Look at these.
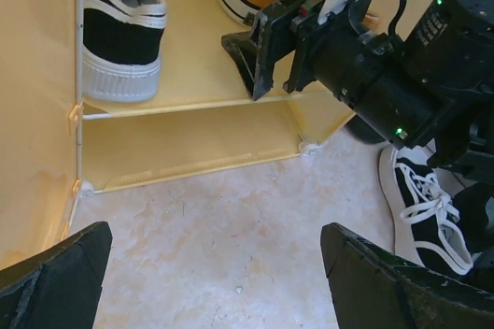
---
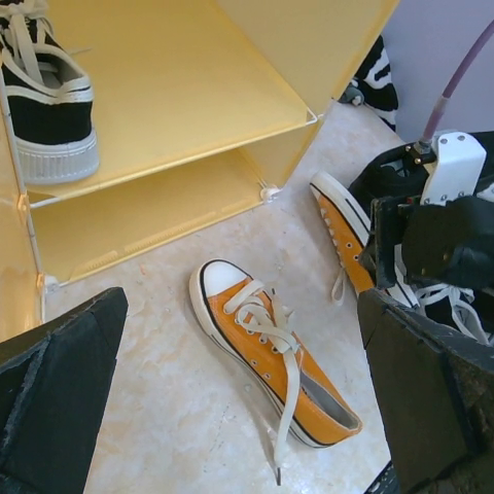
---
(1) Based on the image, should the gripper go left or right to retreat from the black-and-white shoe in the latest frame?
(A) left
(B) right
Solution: (B)
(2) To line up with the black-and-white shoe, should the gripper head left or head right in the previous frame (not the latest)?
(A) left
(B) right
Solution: (B)
